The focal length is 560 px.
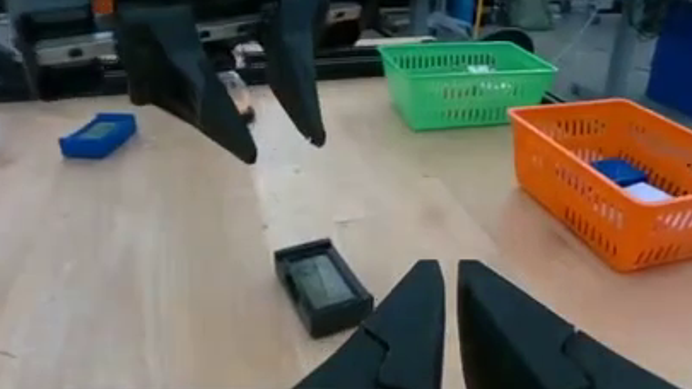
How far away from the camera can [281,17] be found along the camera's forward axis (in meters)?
0.284

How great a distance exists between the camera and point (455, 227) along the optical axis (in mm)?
369

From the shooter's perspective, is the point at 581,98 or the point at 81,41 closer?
the point at 81,41

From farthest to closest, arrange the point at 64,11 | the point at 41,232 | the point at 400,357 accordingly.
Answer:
1. the point at 41,232
2. the point at 64,11
3. the point at 400,357

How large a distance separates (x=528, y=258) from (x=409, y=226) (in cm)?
8.1

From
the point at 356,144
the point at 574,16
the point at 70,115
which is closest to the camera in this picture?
the point at 356,144

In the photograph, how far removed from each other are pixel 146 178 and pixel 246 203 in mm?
91

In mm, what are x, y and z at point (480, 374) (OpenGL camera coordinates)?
(21, -28, -84)

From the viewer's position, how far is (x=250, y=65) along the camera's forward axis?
630 mm

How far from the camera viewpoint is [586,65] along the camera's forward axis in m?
3.357

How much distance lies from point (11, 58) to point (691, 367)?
24.71 inches

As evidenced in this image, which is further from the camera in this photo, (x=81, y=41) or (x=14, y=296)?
(x=14, y=296)

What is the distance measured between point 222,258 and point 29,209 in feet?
0.505

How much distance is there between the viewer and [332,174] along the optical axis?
439 mm

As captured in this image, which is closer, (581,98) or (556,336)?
(556,336)

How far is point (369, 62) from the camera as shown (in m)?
0.655

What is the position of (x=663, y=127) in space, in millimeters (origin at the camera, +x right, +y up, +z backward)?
(236, 50, -390)

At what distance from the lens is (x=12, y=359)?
0.901ft

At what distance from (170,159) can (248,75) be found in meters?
0.196

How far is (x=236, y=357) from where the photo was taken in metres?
0.271

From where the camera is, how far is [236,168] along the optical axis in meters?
0.449

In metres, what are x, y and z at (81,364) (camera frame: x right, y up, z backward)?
(-0.122, -0.079, -0.270)

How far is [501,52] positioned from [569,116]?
0.619 ft
